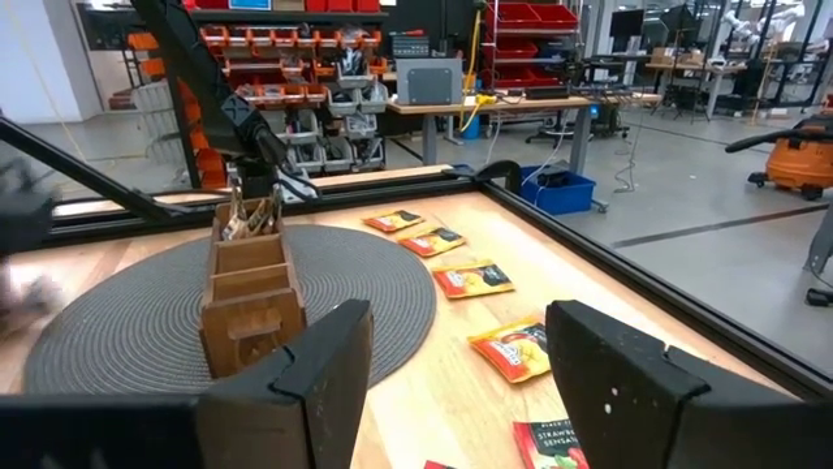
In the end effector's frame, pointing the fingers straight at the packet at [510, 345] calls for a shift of 0.068 meters right and 0.160 meters down.
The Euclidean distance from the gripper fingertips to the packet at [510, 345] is 0.272 meters.
